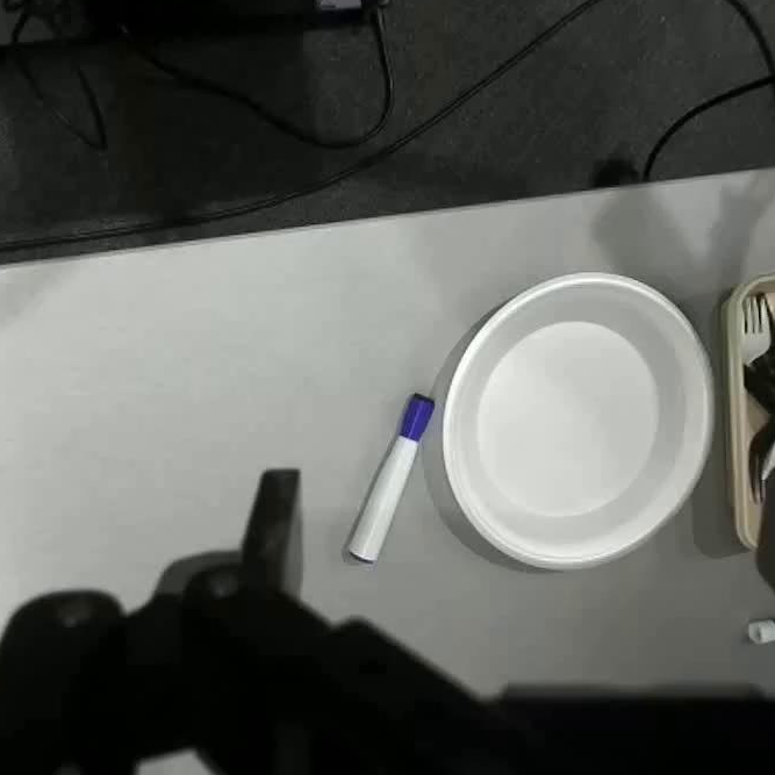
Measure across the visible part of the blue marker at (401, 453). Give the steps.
True size ~ 12.9 cm
Opposite edges: (359, 559), (424, 396)
Apparent size = sqrt((424 - 359)**2 + (559 - 396)**2) = 175 px
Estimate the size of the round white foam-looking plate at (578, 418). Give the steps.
True size ~ 22.6 cm
Opposite edges: (567, 275), (585, 565)
Apparent size = sqrt((585 - 567)**2 + (565 - 275)**2) = 291 px
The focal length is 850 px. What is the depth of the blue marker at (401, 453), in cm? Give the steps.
Distance from the camera = focal length * true size / apparent size = 850 * 12.9 / 175 = 62.7 cm
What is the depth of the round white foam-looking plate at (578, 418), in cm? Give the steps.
Distance from the camera = focal length * true size / apparent size = 850 * 22.6 / 291 = 66.0 cm
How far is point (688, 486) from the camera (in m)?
0.67
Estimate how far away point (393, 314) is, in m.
0.61
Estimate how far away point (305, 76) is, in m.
1.28
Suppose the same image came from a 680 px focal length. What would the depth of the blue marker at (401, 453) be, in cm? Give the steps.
Distance from the camera = focal length * true size / apparent size = 680 * 12.9 / 175 = 50.1 cm
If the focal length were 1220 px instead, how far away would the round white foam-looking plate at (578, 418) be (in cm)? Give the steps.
Distance from the camera = focal length * true size / apparent size = 1220 * 22.6 / 291 = 94.7 cm
